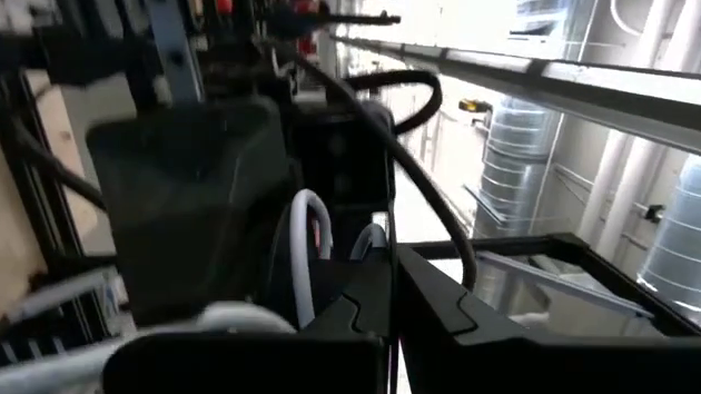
additional distance point x=565, y=160 beyond point x=177, y=143: 8.1ft
measured depth of point x=452, y=59: 8.9ft
point x=464, y=61 behind point x=665, y=276 (depth): 3.7ft
